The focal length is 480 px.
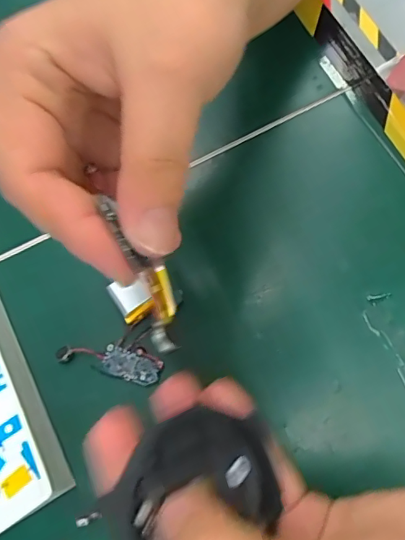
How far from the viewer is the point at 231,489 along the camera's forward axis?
159mm

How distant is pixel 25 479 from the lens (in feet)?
0.763

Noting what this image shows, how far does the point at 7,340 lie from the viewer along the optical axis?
251 millimetres

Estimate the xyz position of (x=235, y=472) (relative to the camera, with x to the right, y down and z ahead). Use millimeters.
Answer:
(11, 62, 161)

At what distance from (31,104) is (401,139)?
188 mm

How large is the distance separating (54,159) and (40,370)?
13.4 cm

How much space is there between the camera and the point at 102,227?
13.7 centimetres

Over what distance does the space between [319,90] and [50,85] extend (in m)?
0.194

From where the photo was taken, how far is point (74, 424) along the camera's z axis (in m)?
0.237

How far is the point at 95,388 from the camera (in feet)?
0.787

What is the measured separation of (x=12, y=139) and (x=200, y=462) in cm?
10.8

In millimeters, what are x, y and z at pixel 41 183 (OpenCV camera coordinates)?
(-44, -25, 136)

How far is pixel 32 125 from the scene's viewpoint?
0.136 m

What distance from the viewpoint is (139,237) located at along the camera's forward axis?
136 mm

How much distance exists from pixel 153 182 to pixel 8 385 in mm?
152

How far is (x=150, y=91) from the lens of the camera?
0.131 m

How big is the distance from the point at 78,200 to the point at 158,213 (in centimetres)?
2.3

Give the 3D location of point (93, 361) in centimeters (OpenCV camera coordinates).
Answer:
(-5.0, 4.1, 24.3)
